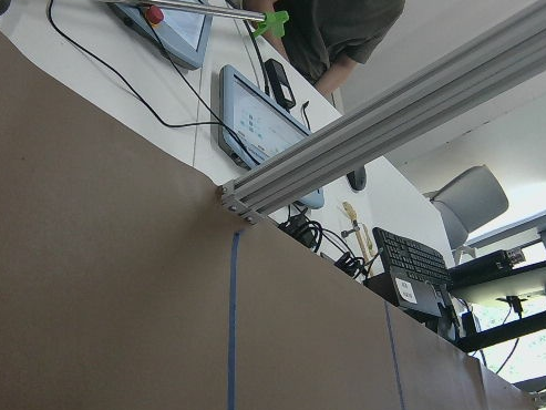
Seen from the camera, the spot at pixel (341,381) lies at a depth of 722 millimeters.
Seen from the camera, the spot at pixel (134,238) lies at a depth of 525 millimeters.
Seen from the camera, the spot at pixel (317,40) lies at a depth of 1652 millimeters.
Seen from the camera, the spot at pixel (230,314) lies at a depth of 596 millimeters.
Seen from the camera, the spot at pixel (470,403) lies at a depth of 1061 millimeters.
